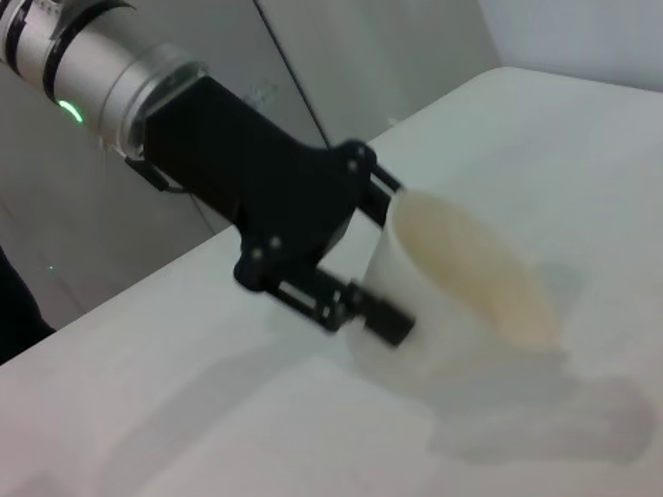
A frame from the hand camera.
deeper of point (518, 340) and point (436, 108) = point (436, 108)
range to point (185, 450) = 537 mm
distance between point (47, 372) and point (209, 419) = 209 mm
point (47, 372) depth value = 701 mm
